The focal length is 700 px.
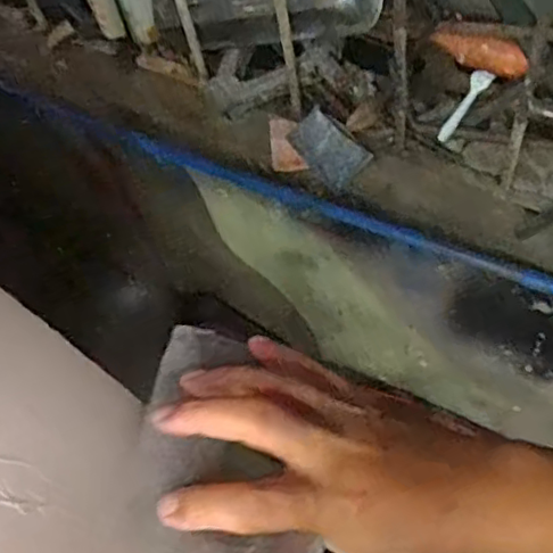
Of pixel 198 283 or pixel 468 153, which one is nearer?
pixel 468 153

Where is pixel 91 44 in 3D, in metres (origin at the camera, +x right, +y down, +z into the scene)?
(-0.289, -0.364, 1.133)

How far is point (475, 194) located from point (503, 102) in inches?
5.10

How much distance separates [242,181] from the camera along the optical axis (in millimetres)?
1107

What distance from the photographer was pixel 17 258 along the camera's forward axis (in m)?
1.545

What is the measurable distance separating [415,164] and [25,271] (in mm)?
969

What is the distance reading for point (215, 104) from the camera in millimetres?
1026

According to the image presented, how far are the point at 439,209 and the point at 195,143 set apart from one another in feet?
1.373

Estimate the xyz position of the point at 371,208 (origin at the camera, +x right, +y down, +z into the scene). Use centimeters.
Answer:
(12.7, -9.0, 92.7)

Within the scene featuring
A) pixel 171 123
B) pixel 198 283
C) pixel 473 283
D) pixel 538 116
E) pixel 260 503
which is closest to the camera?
pixel 260 503

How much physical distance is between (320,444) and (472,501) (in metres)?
0.087

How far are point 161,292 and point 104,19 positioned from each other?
66.4 cm

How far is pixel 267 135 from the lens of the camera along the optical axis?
1.008 m

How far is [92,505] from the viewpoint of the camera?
346 millimetres

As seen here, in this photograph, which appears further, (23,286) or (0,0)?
(23,286)

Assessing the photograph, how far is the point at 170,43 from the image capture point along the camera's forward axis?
1030 mm

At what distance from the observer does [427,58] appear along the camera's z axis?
970 mm

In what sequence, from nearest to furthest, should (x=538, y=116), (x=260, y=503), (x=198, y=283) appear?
(x=260, y=503)
(x=538, y=116)
(x=198, y=283)

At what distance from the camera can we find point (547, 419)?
4.095 feet

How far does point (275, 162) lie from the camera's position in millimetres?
985

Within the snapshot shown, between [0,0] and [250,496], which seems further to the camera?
[0,0]

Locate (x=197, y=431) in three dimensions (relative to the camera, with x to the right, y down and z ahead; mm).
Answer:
(-37, 74, 340)

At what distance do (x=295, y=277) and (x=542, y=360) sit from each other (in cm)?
46.8
